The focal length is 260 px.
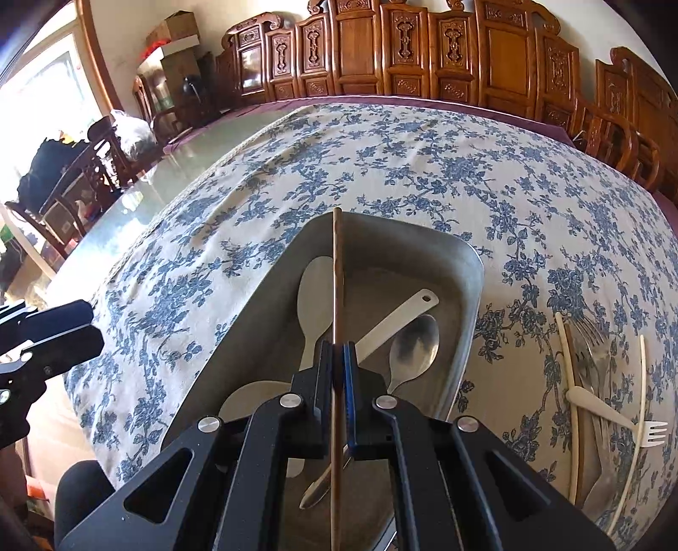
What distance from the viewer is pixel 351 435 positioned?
0.070 meters

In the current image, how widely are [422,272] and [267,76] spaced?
163.8 cm

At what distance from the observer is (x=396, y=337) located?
170 mm

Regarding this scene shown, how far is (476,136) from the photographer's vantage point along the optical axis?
356 mm

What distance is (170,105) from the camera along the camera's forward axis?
1133mm

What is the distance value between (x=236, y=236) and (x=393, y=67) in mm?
1178

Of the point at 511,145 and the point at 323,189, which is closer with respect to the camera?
the point at 323,189

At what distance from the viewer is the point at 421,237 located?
165 millimetres

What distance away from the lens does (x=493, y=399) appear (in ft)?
0.448

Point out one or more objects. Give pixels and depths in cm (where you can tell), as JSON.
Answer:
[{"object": "white spoon", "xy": [398, 314], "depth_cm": 16.0}, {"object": "wooden chopstick", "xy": [337, 296], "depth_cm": 13.9}, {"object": "pale rice paddle", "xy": [314, 292], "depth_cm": 18.6}, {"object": "steel spoon", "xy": [413, 339], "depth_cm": 16.5}, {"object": "metal tray", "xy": [470, 296]}]

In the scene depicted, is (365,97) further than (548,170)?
Yes

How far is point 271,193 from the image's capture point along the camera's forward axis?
0.318 m

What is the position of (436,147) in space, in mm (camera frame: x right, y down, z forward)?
(150, -211, 337)

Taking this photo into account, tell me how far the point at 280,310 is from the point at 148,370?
0.491 feet

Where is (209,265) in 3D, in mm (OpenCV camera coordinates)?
(-134, -21, 249)

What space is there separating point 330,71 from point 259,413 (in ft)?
4.813

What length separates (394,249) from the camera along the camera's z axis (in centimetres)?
18.4

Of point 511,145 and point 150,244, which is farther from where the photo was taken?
point 511,145
